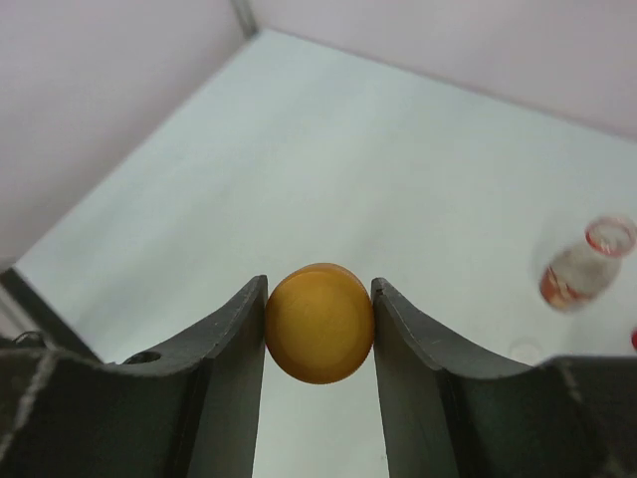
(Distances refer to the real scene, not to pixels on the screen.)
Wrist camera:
Question: Find the distance between point (26, 326) and point (26, 43).
Answer: about 439mm

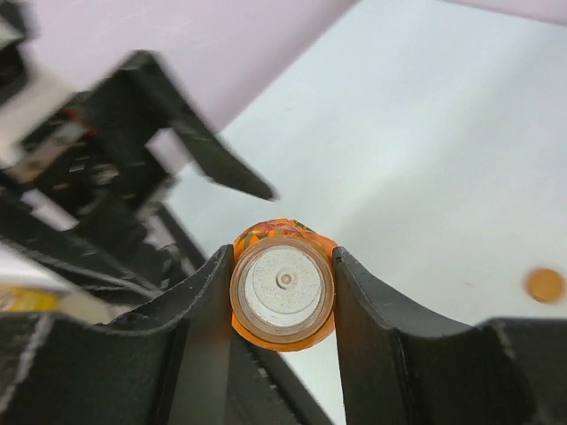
Question: Find the distance between point (350, 297) and point (304, 275).
Answer: about 29mm

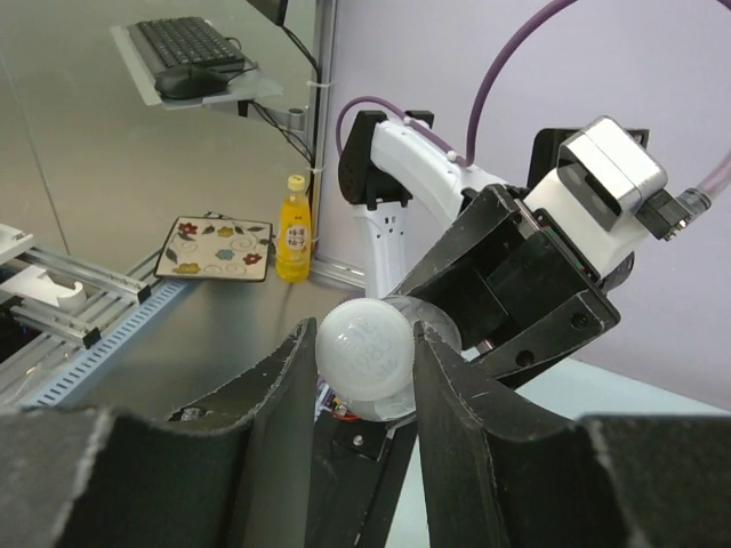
Question: Find the distance between point (85, 45) and point (656, 206).
Answer: about 1509mm

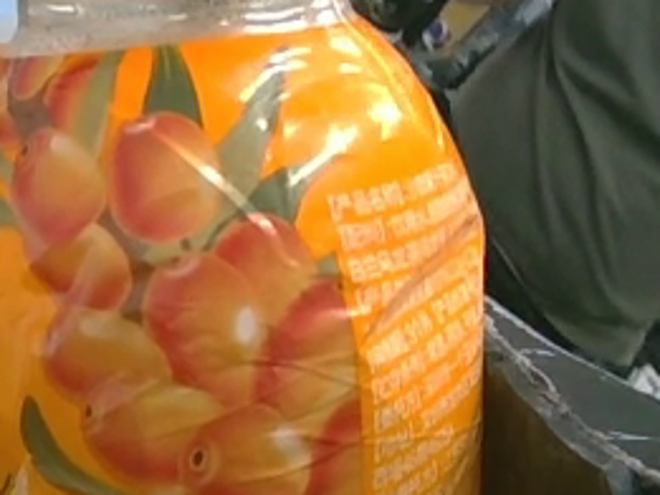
Question: Find the distance between point (438, 322) and point (603, 190).
Answer: about 863mm

